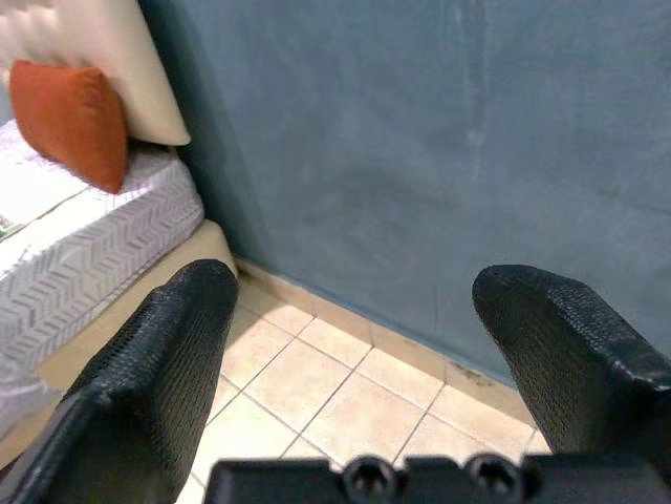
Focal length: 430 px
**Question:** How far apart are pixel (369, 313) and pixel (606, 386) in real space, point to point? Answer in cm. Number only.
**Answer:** 82.9

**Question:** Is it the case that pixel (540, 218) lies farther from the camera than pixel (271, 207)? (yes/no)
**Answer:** no

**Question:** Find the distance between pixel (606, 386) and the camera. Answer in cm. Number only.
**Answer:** 6.1

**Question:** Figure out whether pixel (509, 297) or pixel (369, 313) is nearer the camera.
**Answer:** pixel (509, 297)

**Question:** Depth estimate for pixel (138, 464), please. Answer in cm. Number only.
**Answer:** 6.3

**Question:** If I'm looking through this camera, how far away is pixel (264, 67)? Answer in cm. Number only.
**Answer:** 65.6

